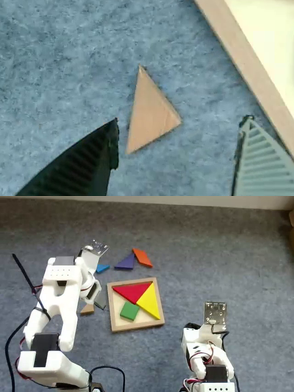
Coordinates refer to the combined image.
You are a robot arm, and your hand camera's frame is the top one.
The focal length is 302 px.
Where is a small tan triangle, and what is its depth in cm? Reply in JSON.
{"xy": [148, 112], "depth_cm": 14.9}
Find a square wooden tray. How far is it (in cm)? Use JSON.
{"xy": [221, 25], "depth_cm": 13.2}
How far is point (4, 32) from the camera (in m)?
0.147
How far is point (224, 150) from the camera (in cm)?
16.4
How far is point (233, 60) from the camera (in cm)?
13.7
